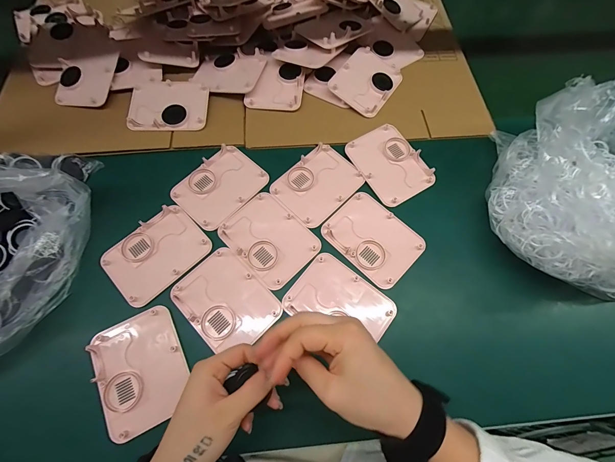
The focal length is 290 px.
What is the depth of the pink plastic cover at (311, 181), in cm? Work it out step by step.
Edges: (290, 210), (344, 158)
True size ≈ 11.5 cm
Size in pixels = √((344 − 290)² + (210 − 158)²) = 75 px
Distance = focal length × true size ÷ size in pixels = 290 × 11.5 ÷ 75 = 44.5 cm
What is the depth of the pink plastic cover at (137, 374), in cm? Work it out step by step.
Edges: (122, 321), (157, 425)
True size ≈ 13.0 cm
Size in pixels = √((157 − 122)² + (425 − 321)²) = 110 px
Distance = focal length × true size ÷ size in pixels = 290 × 13.0 ÷ 110 = 34.3 cm
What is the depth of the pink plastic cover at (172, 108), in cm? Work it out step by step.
Edges: (129, 105), (208, 105)
True size ≈ 13.1 cm
Size in pixels = 208 − 129 = 79 px
Distance = focal length × true size ÷ size in pixels = 290 × 13.1 ÷ 79 = 48.1 cm
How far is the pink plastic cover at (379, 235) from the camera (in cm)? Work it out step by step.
Edges: (339, 208), (408, 269)
True size ≈ 13.0 cm
Size in pixels = √((408 − 339)² + (269 − 208)²) = 92 px
Distance = focal length × true size ÷ size in pixels = 290 × 13.0 ÷ 92 = 41.0 cm
